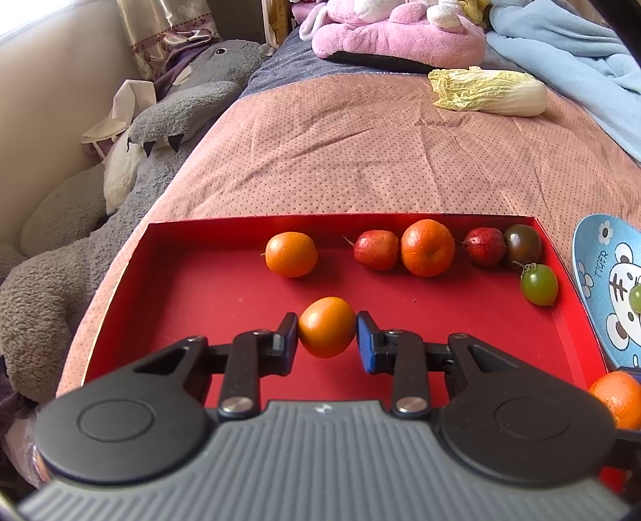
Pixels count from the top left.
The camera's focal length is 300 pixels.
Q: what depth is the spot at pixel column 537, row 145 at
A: 0.331 m.
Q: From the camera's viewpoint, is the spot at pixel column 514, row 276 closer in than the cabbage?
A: Yes.
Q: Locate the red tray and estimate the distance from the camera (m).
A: column 224, row 289, 0.212 m
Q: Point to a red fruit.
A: column 377, row 249
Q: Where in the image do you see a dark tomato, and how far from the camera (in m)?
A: column 523, row 243, 0.196 m
